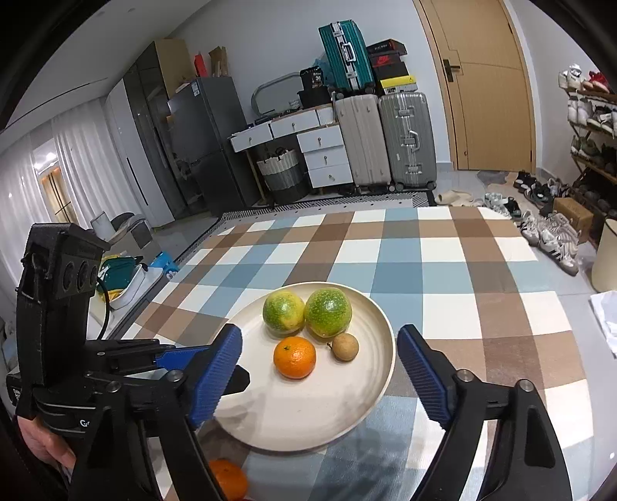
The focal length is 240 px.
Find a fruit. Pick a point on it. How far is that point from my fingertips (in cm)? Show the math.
Where the fingertips would meet: at (321, 332), depth ≈ 12.9 cm
Fruit: at (328, 306), depth ≈ 23.3 cm
Ahead = object depth − fingertip depth = 23.3 − 12.9 = 10.4 cm
Right of the fingertips ≈ 0.8 cm
Down from the fingertips ≈ 0.3 cm
Total distance = √(ahead² + right² + down²) = √(10.4² + 0.8² + 0.3²) = 10.4 cm
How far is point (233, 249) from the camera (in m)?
0.517
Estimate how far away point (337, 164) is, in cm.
189.7
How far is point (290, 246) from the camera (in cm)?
45.2
